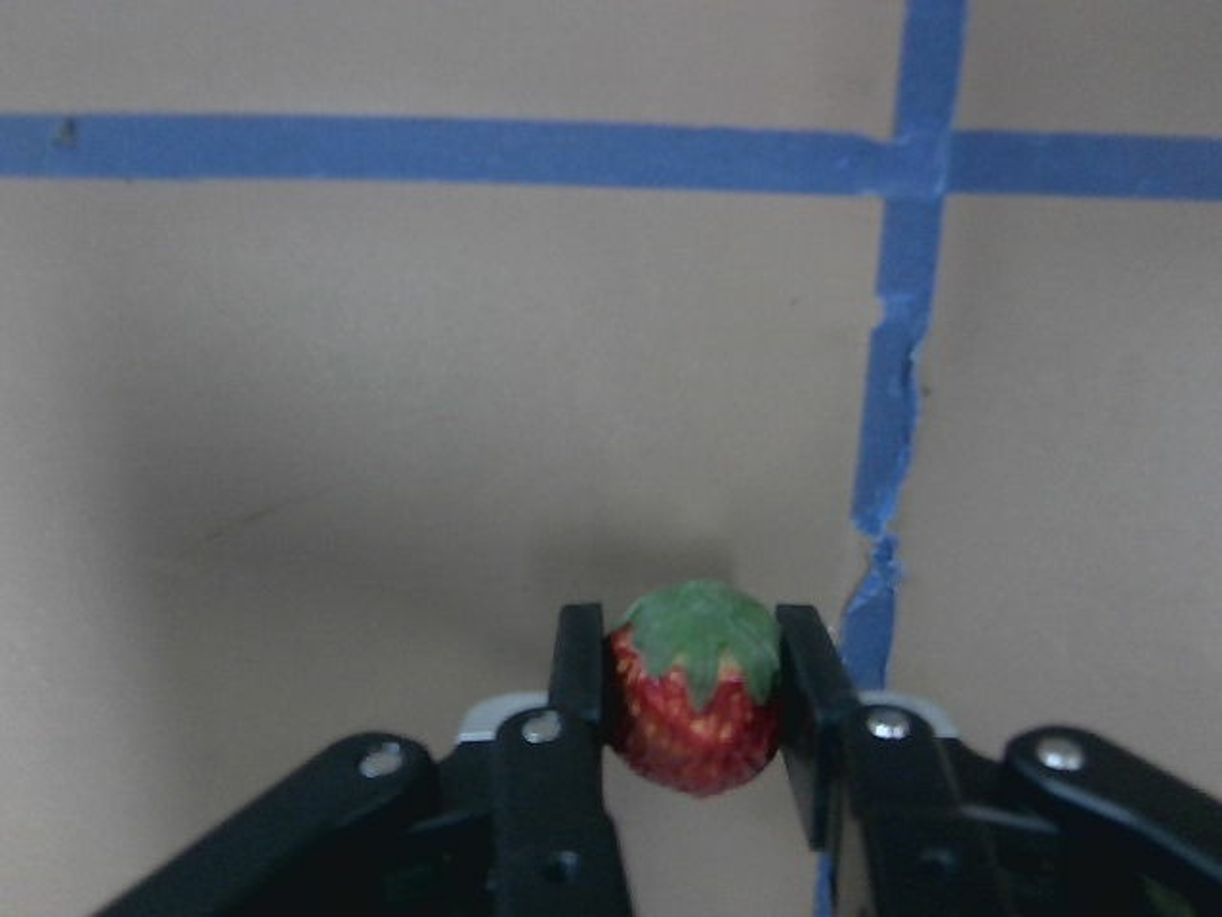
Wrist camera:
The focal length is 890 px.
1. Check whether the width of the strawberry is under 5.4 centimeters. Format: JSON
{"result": true}
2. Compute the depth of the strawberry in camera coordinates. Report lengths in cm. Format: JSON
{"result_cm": 13.5}
